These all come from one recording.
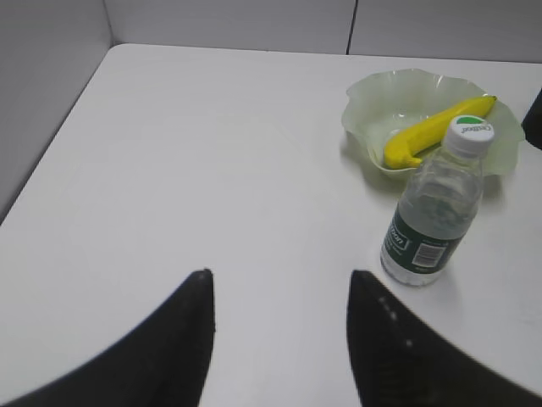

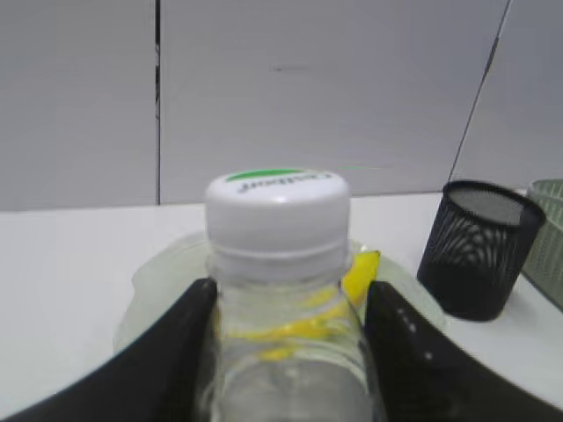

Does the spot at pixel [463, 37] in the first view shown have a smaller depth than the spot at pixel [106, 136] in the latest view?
No
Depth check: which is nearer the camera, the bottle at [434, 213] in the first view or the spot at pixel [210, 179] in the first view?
bottle at [434, 213] in the first view
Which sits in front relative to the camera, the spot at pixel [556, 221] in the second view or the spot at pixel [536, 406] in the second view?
spot at pixel [536, 406] in the second view
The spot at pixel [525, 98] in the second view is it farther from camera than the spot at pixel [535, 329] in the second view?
Yes
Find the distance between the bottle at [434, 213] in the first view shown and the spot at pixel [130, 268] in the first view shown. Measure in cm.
27.7
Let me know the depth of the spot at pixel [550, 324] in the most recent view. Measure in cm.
37.6
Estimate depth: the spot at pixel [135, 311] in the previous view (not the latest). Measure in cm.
36.9
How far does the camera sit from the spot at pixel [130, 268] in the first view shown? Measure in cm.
39.9
